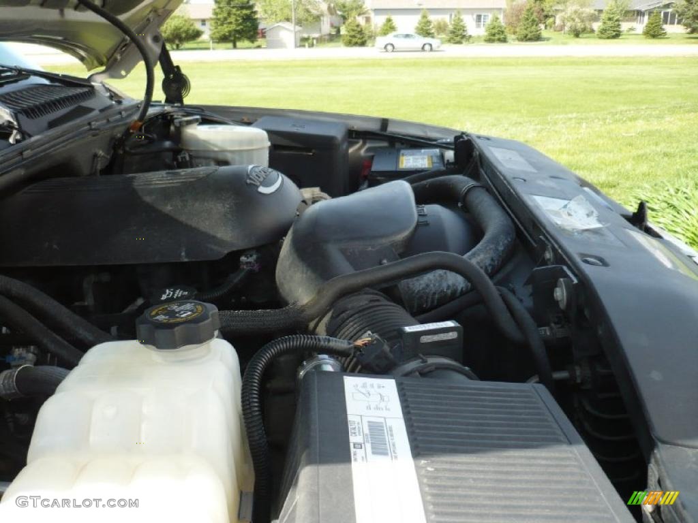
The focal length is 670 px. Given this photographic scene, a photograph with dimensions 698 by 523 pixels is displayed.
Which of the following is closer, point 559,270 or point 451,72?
point 559,270

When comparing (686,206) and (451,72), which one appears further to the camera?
(451,72)

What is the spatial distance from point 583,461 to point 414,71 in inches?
737

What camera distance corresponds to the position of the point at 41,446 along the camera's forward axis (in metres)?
0.96

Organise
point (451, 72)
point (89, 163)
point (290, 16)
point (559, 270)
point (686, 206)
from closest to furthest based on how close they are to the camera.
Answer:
point (559, 270), point (89, 163), point (686, 206), point (451, 72), point (290, 16)

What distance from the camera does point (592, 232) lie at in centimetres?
155

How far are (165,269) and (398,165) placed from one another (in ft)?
4.84

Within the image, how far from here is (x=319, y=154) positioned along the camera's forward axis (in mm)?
2781

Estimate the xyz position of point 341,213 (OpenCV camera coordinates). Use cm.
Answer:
(-2, -11, 153)

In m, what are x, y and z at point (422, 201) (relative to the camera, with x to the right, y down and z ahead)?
(0.25, -0.20, 2.25)

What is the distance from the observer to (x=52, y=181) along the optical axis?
64.6 inches

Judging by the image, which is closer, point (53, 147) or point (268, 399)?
point (268, 399)

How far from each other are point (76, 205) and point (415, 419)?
104 centimetres

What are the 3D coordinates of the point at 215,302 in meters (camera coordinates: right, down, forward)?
(-0.33, 0.10, 1.64)

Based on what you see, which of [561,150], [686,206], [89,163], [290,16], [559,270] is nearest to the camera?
[559,270]

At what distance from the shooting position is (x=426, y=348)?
45.8 inches

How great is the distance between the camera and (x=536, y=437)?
92 cm

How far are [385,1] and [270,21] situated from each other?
8669 millimetres

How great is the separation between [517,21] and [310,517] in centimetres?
4472

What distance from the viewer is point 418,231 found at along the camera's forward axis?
1.75m

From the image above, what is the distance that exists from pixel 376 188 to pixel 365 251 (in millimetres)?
240

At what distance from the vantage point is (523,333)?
4.45ft

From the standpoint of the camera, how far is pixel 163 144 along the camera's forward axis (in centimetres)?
220
